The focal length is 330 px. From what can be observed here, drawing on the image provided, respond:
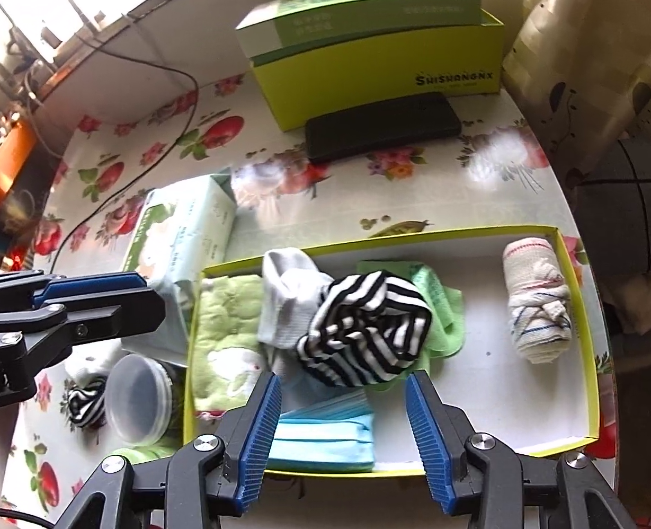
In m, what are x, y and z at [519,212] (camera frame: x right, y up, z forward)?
(0.165, 0.048, 0.241)

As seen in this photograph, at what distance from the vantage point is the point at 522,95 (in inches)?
12.04

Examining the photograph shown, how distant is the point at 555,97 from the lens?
27.8 cm

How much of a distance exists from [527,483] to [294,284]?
0.165 m

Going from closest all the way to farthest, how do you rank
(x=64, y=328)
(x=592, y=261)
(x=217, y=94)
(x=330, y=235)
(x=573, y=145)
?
(x=64, y=328) < (x=330, y=235) < (x=573, y=145) < (x=592, y=261) < (x=217, y=94)

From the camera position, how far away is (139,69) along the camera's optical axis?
0.432m

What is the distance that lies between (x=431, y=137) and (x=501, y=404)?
252 mm

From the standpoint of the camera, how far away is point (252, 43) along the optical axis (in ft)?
0.870

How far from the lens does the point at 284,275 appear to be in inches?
8.21

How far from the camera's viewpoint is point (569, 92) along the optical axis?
0.884 feet

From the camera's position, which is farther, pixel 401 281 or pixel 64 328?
pixel 401 281

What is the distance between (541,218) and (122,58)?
25.63 inches

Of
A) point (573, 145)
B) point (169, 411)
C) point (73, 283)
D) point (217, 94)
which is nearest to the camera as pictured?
point (73, 283)

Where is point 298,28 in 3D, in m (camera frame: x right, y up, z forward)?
(-0.029, 0.230, 0.255)

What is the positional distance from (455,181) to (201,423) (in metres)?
0.293

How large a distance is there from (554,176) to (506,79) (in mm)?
174

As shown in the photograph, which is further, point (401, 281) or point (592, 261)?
point (592, 261)

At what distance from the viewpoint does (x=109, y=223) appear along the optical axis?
0.407 m

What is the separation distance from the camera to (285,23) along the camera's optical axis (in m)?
0.249

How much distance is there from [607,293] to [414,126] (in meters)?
0.440

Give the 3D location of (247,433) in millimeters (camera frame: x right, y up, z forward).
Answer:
(-22, -46, 80)

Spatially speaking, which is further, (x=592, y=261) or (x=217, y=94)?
(x=217, y=94)

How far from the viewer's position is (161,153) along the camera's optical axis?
17.50 inches
